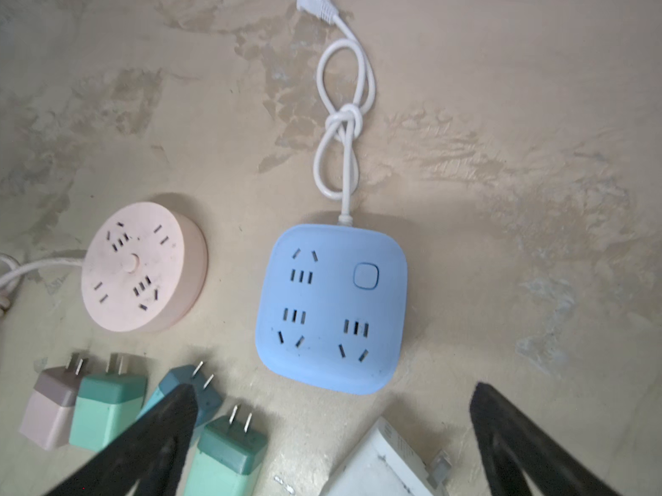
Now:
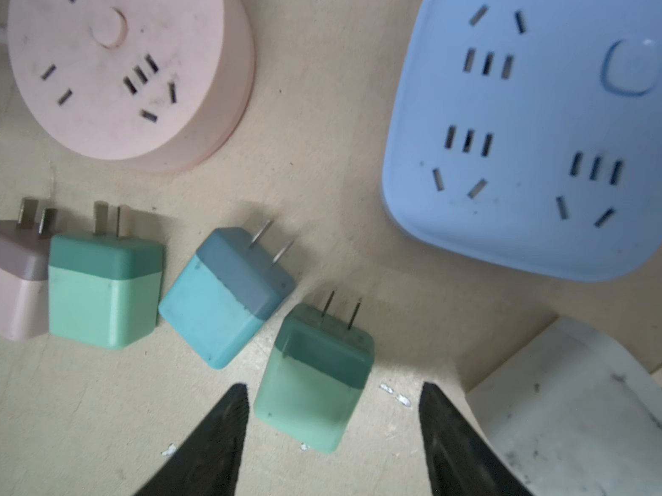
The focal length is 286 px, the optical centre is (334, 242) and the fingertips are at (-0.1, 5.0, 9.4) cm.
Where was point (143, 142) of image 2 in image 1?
[138, 321]
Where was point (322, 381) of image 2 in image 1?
[222, 470]
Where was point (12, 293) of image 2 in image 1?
[53, 416]
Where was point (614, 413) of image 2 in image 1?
[381, 484]
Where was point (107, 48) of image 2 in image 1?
[128, 273]
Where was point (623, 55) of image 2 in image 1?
[361, 270]
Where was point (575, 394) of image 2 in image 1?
[360, 471]
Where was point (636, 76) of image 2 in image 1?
[368, 280]
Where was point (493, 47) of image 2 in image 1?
[303, 268]
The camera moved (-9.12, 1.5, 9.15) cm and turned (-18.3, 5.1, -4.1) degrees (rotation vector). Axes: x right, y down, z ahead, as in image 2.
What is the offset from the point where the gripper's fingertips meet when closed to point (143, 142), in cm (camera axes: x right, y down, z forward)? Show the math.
In image 1: (138, 321)
Lens distortion: small, but non-square pixels can throw off triangulation
Estimated depth ≈ 11.7 cm
Right of the camera ≈ -7.8 cm
Down from the camera ≈ -3.8 cm
From the fingertips = (right, down, depth) − fingertips = (-7.8, -3.8, 11.7) − (-0.1, 5.0, 9.4) = (-7.7, -8.8, 2.3) cm
Between the fingers? no
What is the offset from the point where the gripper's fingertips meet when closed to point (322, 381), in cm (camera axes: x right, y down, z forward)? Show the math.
In image 1: (222, 470)
Lens distortion: small
Corrected for the turn = (222, 470) rotated by (18.3, -5.1, 4.1) degrees = (202, 345)
Shift in x = 202 − 322 = -120 px
Pixels from centre = 202 − 334 = -132 px
Depth = (focal length × move right − pixels from centre × move ahead) ÷ shift = (286 × (-9.12) − (-132) × 9.15) ÷ (-120) = (-2608.32 − (-1207.8)) ÷ (-120) = -1400.52 ÷ (-120) = 11.7 cm
Right of the camera ≈ -0.5 cm
Down from the camera ≈ 5.3 cm
From the fingertips = (right, down, depth) − fingertips = (-0.5, 5.3, 11.7) − (-0.1, 5.0, 9.4) = (-0.4, 0.3, 2.3) cm
Between the fingers? no
